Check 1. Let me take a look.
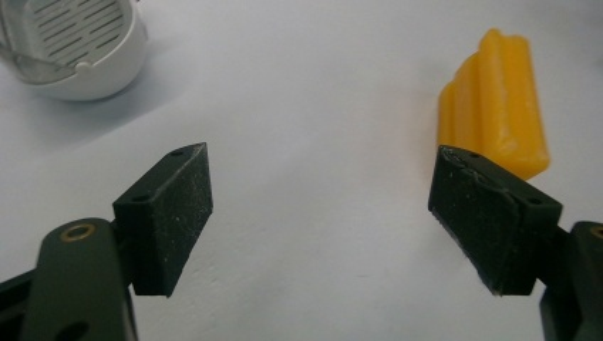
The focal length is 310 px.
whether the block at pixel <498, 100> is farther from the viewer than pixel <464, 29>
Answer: No
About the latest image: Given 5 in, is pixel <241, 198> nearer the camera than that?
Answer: No
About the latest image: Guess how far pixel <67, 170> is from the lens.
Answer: 8.1 in
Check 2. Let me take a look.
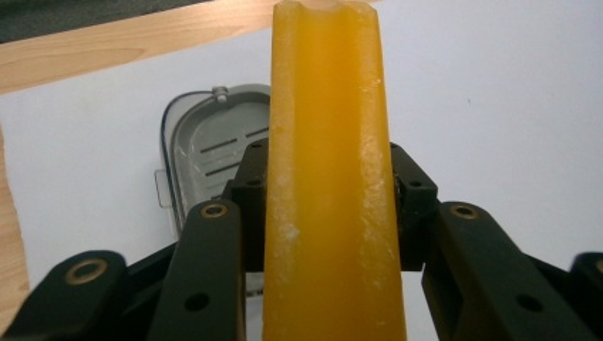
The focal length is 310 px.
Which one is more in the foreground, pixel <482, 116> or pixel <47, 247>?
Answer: Pixel <47, 247>
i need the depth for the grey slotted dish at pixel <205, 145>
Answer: 8.0 in
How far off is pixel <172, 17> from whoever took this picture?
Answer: 11.2 in
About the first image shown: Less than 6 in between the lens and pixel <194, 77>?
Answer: No
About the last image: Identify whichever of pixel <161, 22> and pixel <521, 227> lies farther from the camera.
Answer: Pixel <161, 22>
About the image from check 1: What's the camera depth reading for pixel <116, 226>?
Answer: 2.8 in
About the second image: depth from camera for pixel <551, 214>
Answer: 9.9 in
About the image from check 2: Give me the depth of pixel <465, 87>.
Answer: 11.1 in
